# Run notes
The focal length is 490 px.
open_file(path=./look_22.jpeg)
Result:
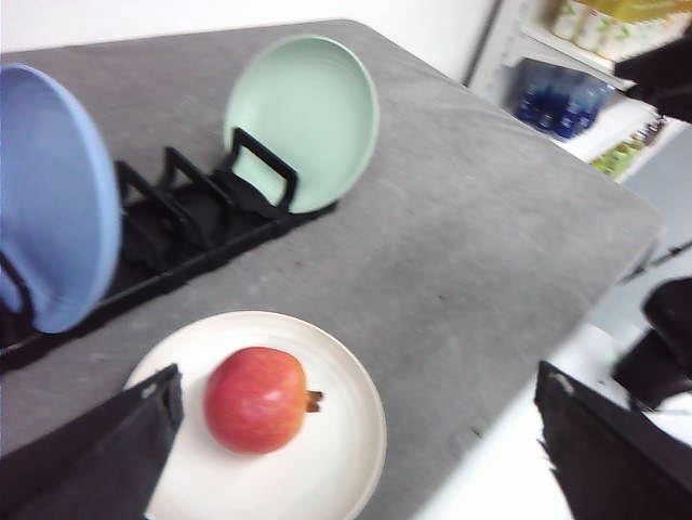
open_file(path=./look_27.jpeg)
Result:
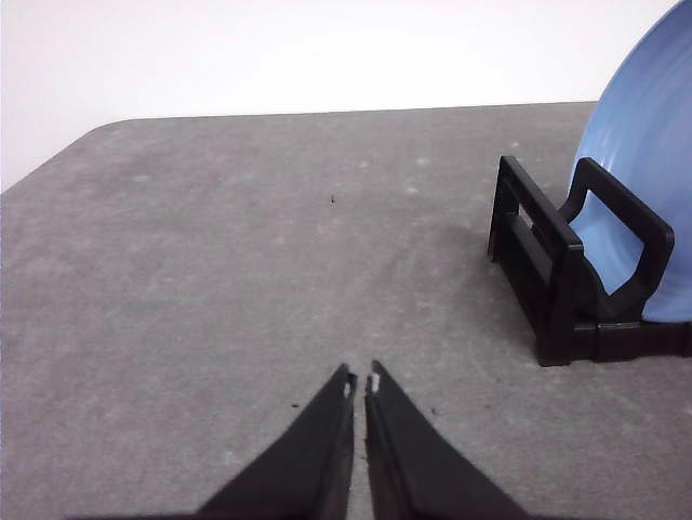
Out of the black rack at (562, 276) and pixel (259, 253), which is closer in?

black rack at (562, 276)

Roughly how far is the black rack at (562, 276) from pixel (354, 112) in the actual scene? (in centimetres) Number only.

51

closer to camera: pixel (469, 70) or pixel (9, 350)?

pixel (9, 350)

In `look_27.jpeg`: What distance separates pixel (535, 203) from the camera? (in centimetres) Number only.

28

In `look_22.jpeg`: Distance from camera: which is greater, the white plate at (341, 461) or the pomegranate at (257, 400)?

white plate

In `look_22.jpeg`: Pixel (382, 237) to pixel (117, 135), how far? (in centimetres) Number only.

36

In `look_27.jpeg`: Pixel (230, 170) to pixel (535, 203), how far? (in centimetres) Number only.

36

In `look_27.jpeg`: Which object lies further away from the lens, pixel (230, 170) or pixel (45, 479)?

pixel (230, 170)

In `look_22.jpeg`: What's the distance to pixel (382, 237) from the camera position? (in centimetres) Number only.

62

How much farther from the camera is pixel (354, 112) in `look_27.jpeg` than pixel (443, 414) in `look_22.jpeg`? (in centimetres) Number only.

24

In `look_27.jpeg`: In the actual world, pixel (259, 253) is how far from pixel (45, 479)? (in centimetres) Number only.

20

